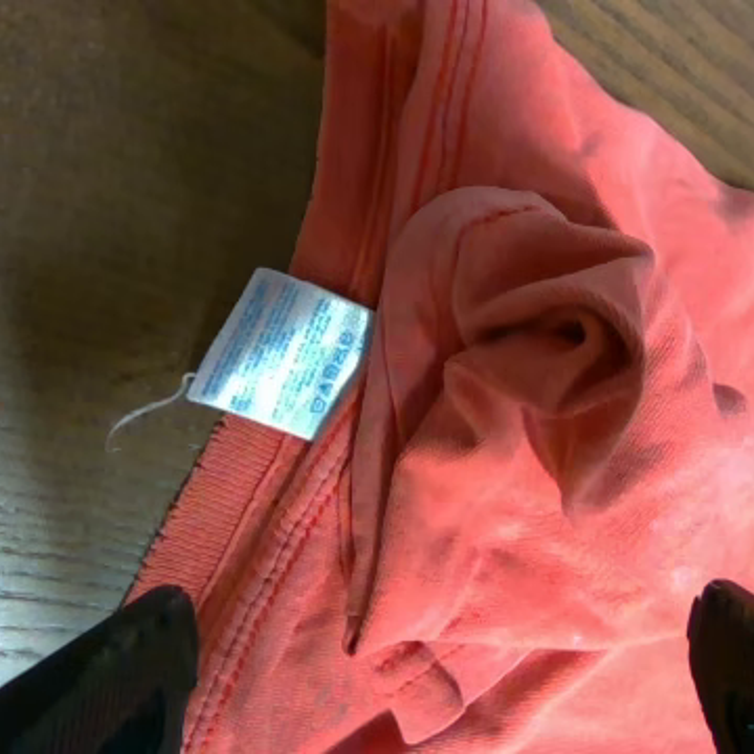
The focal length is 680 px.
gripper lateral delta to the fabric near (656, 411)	right: 4.3 cm
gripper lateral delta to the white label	left: 3.2 cm
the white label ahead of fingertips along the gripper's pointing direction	5.8 cm
